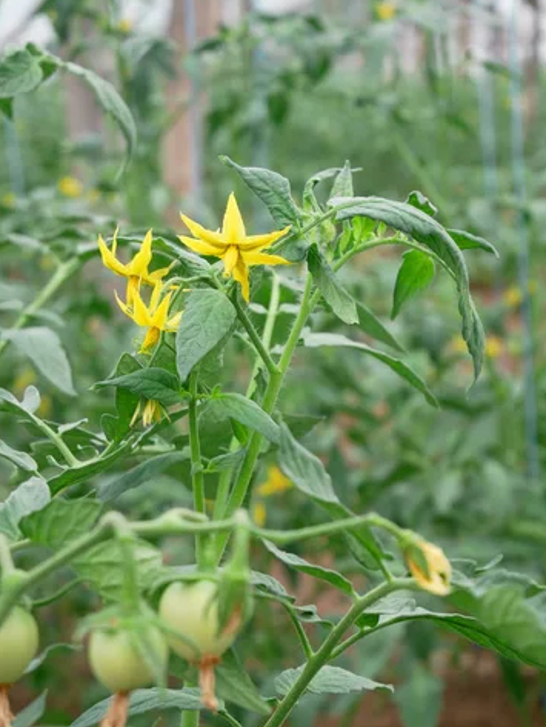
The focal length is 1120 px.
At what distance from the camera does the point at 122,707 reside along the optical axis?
43 centimetres

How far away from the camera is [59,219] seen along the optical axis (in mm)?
1151

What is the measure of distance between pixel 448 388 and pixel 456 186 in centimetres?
45

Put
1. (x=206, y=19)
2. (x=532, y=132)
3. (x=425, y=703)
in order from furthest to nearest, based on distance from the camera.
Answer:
1. (x=532, y=132)
2. (x=206, y=19)
3. (x=425, y=703)

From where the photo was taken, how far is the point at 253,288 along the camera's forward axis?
2.01 feet

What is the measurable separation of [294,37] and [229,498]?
1194 mm

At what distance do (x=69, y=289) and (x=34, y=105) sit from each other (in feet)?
12.8

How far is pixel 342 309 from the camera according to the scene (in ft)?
1.84

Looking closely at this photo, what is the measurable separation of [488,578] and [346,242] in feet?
0.69

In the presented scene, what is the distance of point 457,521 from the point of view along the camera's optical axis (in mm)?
1598

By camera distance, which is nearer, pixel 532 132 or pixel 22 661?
pixel 22 661

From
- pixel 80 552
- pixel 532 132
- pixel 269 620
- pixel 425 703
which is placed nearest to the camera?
pixel 80 552

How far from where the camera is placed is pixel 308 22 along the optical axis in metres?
1.66

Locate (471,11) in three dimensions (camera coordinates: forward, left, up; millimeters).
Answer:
(1686, -297, 527)

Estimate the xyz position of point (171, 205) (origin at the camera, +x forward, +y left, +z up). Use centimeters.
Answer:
(218, 20, 31)

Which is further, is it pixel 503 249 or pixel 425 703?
pixel 503 249

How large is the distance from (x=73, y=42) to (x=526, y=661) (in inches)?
60.8

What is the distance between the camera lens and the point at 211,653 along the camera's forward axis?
430mm

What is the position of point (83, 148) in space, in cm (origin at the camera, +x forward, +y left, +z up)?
(182, 31, 35)

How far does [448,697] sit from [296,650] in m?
0.54

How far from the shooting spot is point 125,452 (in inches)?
22.8

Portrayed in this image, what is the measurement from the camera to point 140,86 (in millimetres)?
1547

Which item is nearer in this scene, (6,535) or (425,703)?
(6,535)
